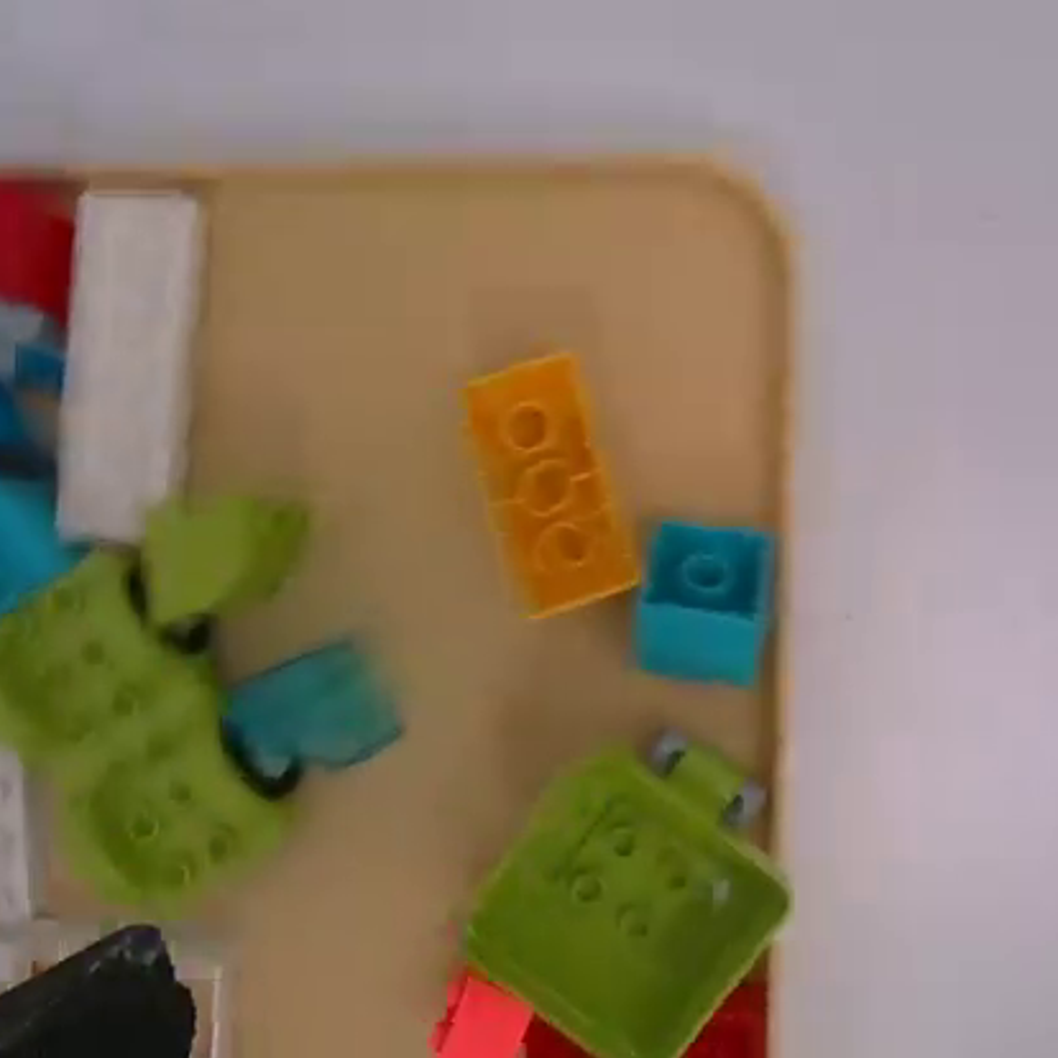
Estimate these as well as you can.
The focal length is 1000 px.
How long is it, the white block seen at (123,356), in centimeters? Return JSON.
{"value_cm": 9.6}

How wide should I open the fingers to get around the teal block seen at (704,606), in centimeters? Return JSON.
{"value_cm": 3.4}

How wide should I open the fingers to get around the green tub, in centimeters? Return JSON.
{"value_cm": 6.6}

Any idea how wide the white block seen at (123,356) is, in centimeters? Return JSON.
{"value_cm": 3.3}

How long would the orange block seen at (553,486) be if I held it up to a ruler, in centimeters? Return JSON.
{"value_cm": 6.6}

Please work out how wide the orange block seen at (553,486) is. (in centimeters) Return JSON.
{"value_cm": 3.4}

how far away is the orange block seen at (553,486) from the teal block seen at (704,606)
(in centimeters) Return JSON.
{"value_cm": 5.1}

